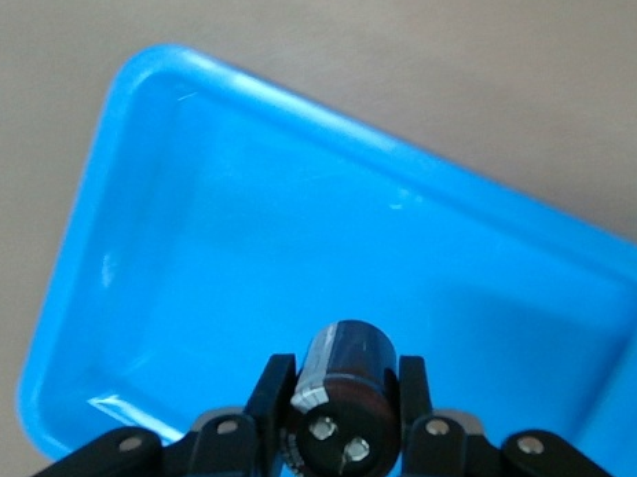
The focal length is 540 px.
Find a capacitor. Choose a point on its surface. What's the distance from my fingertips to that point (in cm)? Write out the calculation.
Where the fingertips would meet: pixel (345, 405), depth ≈ 16.4 cm
Capacitor: pixel (343, 403), depth ≈ 12.2 cm
Forward = object depth - fingertip depth = 12.2 - 16.4 = -4.2 cm
Right of the fingertips ≈ 0.2 cm
Down from the fingertips ≈ -1.6 cm
Distance = sqrt(forward^2 + right^2 + down^2) = sqrt((-4.2)^2 + 0.2^2 + (-1.6)^2) = 4.5 cm
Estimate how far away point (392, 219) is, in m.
0.296
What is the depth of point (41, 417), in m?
0.328
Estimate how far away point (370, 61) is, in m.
0.290
